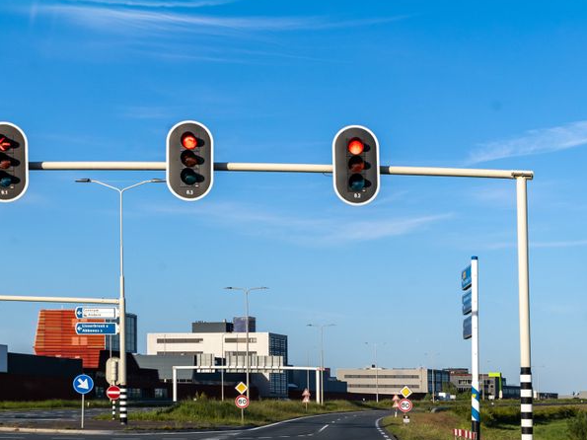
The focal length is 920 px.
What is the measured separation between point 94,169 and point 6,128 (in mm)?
1486

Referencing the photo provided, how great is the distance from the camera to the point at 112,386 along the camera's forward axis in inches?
1635

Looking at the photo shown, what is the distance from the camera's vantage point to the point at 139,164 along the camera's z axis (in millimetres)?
15094

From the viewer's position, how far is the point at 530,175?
16.5 metres

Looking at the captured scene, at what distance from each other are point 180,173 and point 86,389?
2498 cm

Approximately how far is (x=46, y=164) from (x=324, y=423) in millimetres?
38666

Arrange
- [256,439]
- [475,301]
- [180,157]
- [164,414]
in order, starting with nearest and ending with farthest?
[180,157] < [475,301] < [256,439] < [164,414]

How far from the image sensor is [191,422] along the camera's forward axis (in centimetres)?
4416

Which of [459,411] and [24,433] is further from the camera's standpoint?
[459,411]

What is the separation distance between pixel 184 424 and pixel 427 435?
1395cm

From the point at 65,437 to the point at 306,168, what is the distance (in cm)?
2131

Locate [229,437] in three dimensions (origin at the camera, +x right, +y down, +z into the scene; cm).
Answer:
(-239, 814, 3442)

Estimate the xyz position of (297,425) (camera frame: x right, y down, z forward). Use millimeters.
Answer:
(206, 10739, 47832)

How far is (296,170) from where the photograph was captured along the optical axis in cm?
1496

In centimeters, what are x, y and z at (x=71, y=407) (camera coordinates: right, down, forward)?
(-1779, 1512, 7495)

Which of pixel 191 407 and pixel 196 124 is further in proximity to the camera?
pixel 191 407

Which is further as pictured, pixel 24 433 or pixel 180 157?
pixel 24 433

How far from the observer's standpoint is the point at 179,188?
14.2m

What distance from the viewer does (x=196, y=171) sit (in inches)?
559

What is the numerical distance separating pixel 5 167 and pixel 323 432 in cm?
2737

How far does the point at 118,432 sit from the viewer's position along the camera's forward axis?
3714cm

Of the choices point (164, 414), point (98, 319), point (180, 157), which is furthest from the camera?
point (164, 414)

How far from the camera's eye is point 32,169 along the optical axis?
15.4 metres
